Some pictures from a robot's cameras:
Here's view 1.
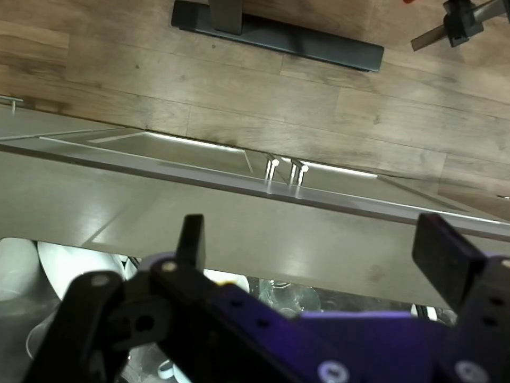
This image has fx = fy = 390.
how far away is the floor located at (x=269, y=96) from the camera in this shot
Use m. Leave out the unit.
1.33
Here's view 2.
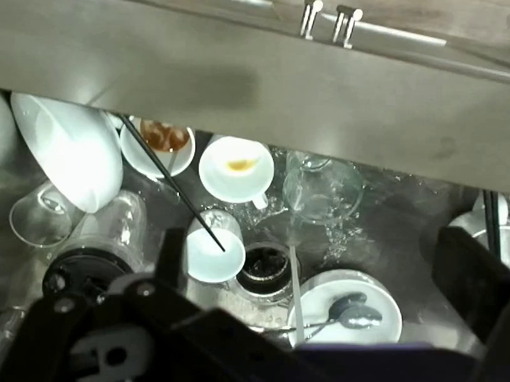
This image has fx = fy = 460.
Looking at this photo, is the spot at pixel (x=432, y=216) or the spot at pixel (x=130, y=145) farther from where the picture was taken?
spot at pixel (x=432, y=216)
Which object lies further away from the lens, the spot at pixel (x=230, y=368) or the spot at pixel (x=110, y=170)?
spot at pixel (x=110, y=170)
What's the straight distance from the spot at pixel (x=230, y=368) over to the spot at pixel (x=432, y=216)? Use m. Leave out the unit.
0.62
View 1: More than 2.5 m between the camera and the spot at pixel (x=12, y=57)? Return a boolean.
false
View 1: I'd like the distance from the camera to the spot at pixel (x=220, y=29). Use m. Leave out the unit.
1.23
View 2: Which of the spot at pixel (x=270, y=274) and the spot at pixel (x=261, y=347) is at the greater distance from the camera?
spot at pixel (x=270, y=274)
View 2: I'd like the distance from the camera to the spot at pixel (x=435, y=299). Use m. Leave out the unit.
0.71
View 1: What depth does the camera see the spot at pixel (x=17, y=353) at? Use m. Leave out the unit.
0.57
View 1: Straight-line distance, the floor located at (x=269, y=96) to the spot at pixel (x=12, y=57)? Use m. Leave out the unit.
0.86
